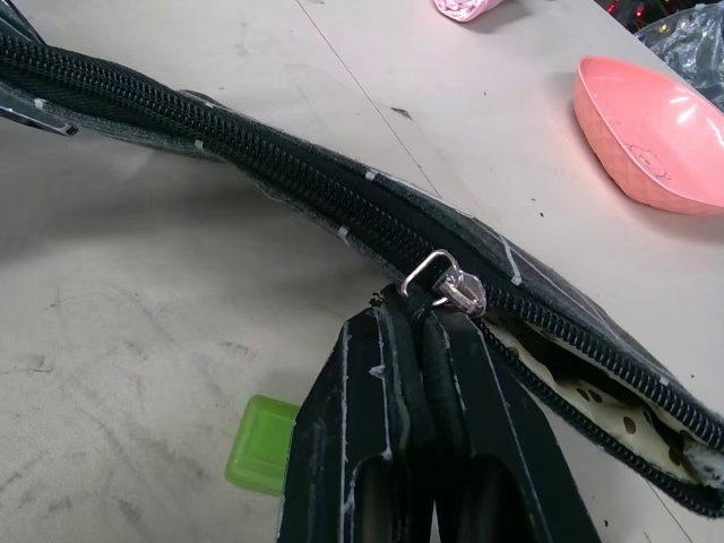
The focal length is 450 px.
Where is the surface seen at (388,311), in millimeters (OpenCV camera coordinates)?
(7, 8, 89)

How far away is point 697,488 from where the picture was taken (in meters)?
0.09

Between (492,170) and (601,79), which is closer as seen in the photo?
(492,170)

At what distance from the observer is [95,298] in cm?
15.0

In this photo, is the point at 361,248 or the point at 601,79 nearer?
the point at 361,248

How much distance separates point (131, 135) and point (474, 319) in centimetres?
9.1

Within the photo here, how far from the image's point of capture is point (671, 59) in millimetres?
688

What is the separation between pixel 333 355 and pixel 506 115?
283 millimetres

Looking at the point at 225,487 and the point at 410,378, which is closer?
the point at 410,378

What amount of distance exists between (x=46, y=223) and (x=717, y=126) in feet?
1.40

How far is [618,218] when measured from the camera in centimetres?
27.9

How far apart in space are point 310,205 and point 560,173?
23.7 centimetres

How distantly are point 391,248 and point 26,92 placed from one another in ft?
0.30

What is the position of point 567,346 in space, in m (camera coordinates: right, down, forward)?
(0.045, 0.016, 0.094)

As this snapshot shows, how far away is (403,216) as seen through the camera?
0.10m

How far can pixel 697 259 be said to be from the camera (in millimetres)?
280

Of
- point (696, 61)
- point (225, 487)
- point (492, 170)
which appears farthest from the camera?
point (696, 61)

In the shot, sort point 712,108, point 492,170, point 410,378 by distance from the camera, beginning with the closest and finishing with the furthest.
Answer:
point 410,378 → point 492,170 → point 712,108

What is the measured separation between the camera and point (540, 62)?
368mm

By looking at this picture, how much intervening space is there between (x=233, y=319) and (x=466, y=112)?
0.21 meters

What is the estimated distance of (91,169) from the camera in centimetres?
17.5

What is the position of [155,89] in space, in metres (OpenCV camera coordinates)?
(-0.044, -0.040, 0.098)

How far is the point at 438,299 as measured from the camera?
9.3 cm
